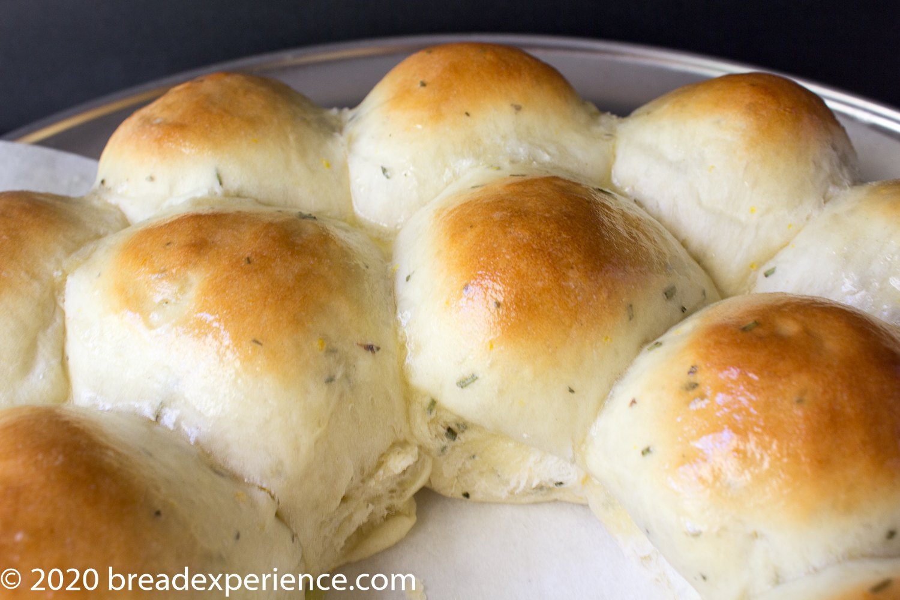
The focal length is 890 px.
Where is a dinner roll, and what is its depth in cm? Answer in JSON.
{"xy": [260, 362], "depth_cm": 15.5}
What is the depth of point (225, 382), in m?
0.155
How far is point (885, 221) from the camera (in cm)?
17.2
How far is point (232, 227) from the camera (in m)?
0.172
